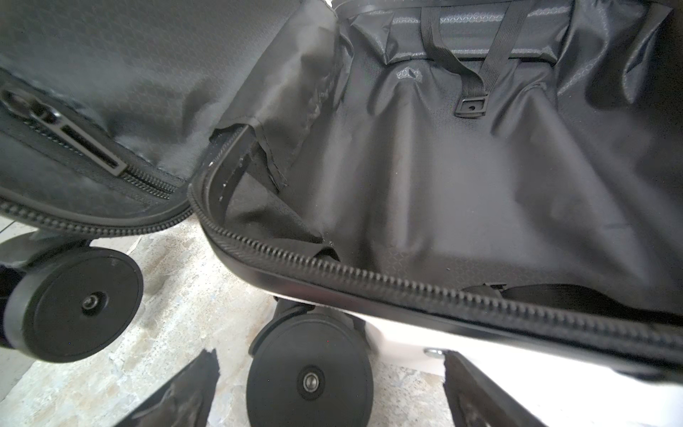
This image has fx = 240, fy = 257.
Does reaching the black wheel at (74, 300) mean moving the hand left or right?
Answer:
Left.
